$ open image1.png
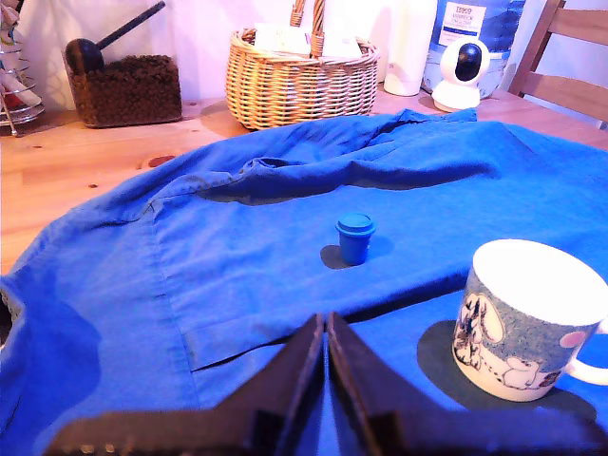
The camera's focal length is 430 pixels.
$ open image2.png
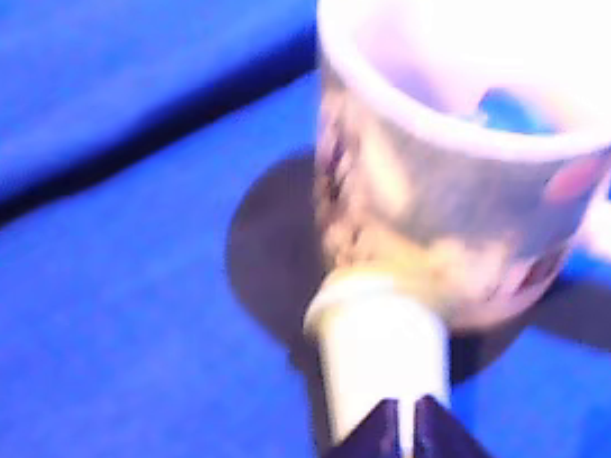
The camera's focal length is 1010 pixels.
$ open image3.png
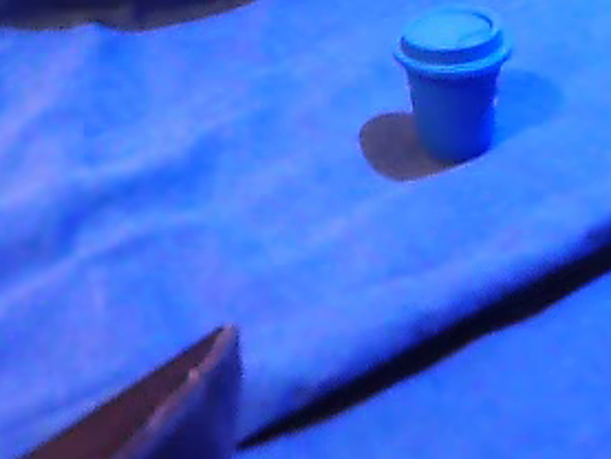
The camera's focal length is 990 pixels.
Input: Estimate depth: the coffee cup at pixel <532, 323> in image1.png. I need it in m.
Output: 0.247
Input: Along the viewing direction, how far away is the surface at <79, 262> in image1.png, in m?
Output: 0.372
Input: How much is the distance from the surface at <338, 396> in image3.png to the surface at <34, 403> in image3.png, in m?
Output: 0.071
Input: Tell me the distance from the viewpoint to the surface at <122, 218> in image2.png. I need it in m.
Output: 0.282
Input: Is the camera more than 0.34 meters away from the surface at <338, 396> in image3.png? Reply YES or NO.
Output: NO
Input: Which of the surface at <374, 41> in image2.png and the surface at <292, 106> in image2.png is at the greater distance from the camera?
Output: surface at <292, 106> in image2.png
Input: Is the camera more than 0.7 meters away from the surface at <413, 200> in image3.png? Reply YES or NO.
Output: NO
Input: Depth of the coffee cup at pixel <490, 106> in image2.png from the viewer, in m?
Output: 0.277
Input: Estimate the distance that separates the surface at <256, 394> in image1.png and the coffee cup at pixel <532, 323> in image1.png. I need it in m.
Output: 0.217
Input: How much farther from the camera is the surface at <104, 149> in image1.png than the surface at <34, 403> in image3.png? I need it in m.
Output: 0.321
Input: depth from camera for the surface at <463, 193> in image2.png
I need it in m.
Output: 0.218
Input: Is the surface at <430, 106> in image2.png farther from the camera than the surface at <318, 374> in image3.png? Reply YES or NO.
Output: YES
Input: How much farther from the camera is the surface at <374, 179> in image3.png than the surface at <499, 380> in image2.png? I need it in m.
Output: 0.046
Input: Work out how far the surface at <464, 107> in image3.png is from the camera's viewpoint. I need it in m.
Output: 0.298
